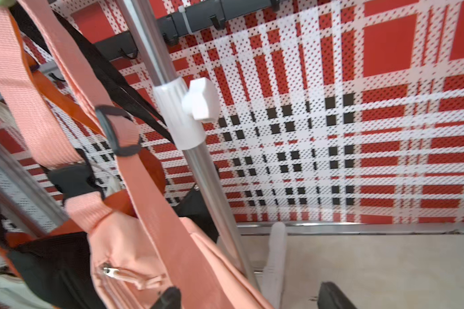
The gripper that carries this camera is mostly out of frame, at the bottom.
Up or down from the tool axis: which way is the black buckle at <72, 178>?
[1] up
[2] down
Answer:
2
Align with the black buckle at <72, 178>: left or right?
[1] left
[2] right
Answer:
1
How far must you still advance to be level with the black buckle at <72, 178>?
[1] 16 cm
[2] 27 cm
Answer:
1
